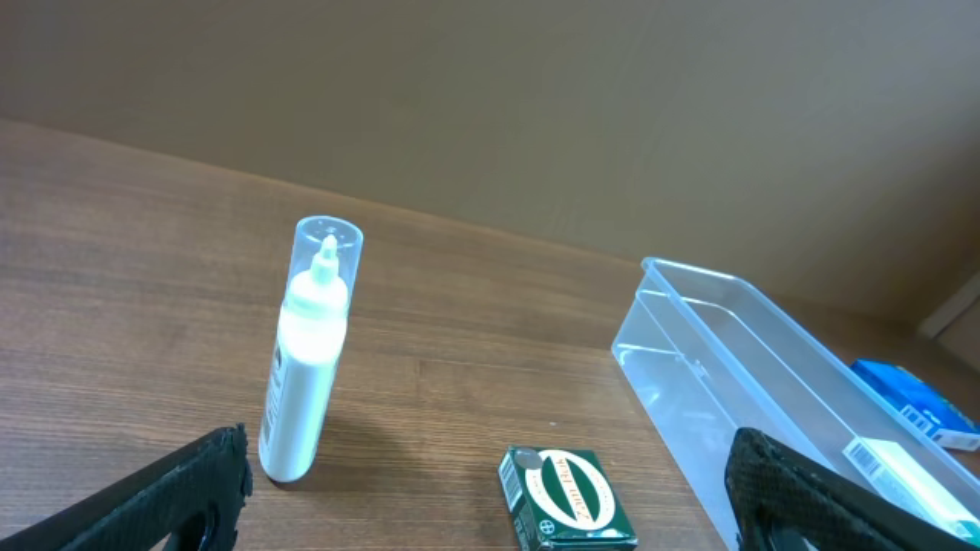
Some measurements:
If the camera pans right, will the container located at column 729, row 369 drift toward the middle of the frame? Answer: Yes.
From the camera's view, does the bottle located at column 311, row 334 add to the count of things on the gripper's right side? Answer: No.
